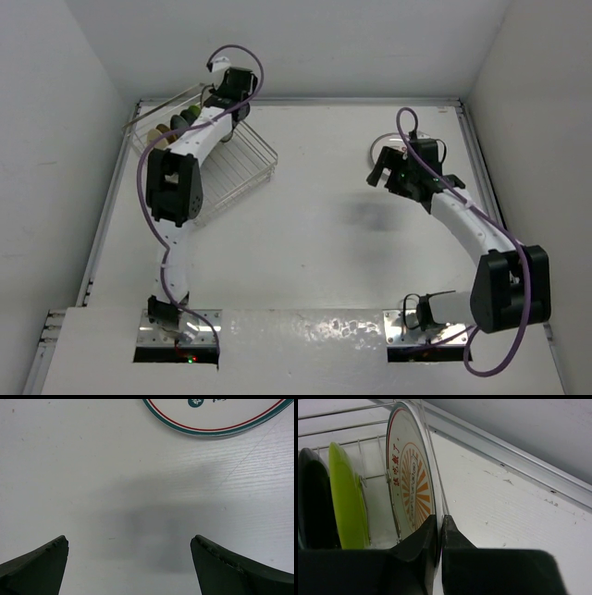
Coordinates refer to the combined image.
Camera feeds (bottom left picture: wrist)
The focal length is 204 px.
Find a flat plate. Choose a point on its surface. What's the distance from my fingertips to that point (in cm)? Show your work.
Where the fingertips would meet: pixel (128, 540), depth ≈ 14.9 cm
Flat plate: pixel (232, 414), depth ≈ 20.1 cm
Forward = object depth - fingertip depth = 20.1 - 14.9 = 5.2 cm
Right of the fingertips ≈ 10.3 cm
Down from the fingertips ≈ -11.8 cm
Total distance = √(forward² + right² + down²) = √(5.2² + 10.3² + (-11.8)²) = 16.5 cm
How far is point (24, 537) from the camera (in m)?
0.341
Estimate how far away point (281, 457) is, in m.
0.207
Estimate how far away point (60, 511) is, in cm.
30.8
